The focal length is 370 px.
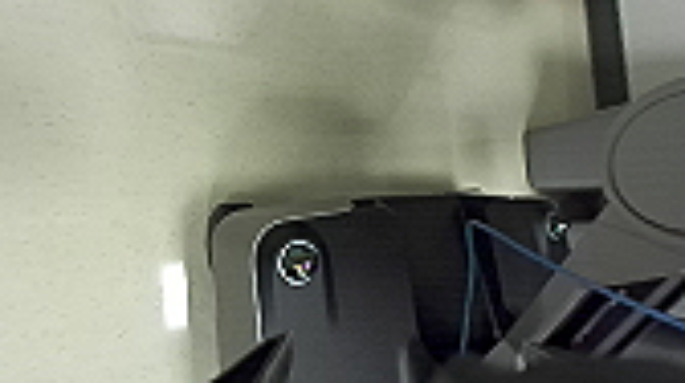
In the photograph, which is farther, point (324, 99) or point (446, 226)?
point (324, 99)

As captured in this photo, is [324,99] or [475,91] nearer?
[324,99]

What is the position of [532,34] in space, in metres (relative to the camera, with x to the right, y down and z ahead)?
(0.637, -0.528, 1.242)

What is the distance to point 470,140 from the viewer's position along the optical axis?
105.7 centimetres

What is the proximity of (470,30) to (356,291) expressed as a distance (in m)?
0.923

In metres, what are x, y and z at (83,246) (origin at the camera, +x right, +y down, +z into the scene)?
(-0.418, 0.089, 0.597)

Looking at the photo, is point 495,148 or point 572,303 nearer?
point 572,303

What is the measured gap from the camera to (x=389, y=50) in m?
0.927

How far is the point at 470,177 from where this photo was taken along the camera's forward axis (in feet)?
3.437

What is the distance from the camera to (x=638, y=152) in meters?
0.341

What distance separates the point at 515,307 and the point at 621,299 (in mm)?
320

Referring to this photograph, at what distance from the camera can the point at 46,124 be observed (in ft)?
1.921

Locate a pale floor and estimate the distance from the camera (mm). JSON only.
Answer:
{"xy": [112, 152], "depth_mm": 622}

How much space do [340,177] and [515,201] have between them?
1.172ft

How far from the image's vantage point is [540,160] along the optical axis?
3.607ft

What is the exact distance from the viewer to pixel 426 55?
989 millimetres

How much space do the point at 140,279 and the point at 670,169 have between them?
2.354ft

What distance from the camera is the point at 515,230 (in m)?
0.663
